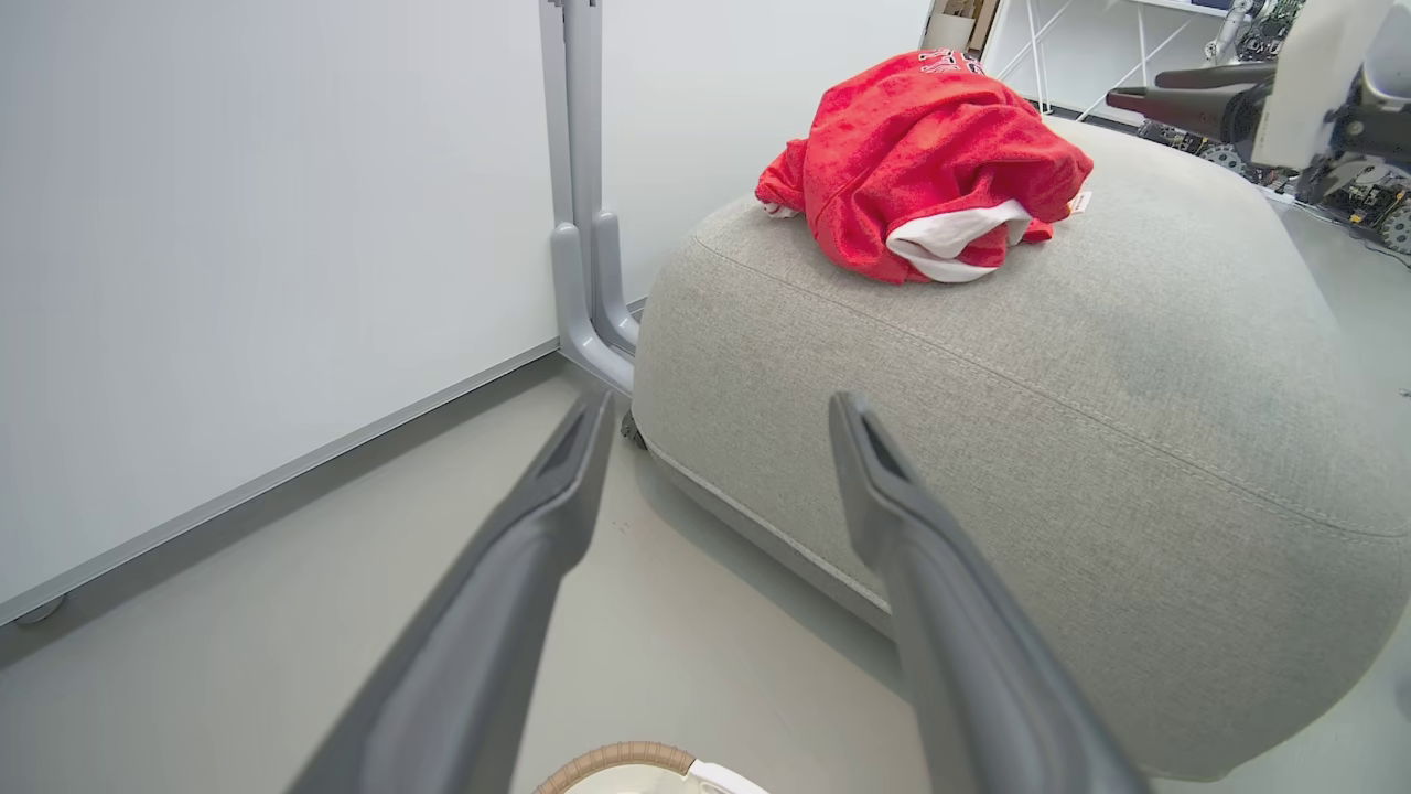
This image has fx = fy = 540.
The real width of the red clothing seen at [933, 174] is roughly 17.6 cm.
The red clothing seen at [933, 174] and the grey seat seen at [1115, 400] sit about 18.5 cm from each other.
